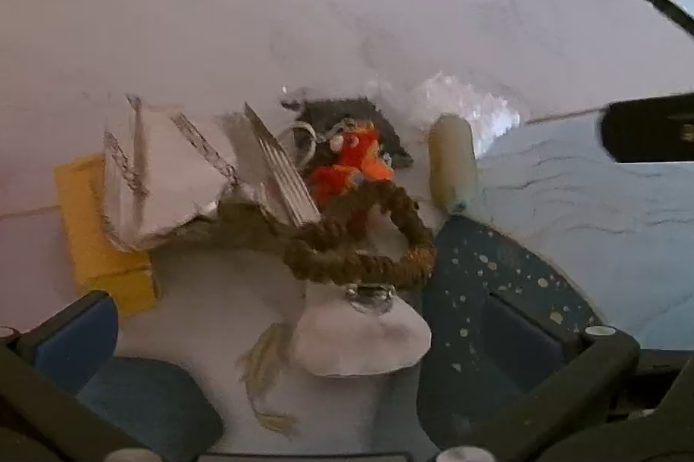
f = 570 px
Question: Along the camera's left-right direction, which way would the white pouch have to move to get closer to the silver foil packet at 170,178: left or right?
Answer: left

Question: If a box is put right beside the silver foil packet at 170,178 on its right-hand side in the picture, is it horizontally closer to the orange toy than the silver foil packet at 170,178 is?
Answer: yes

Question: Pushing it toward the image centre, which direction does the yellow box at 101,238 go: right or left?
Answer: right

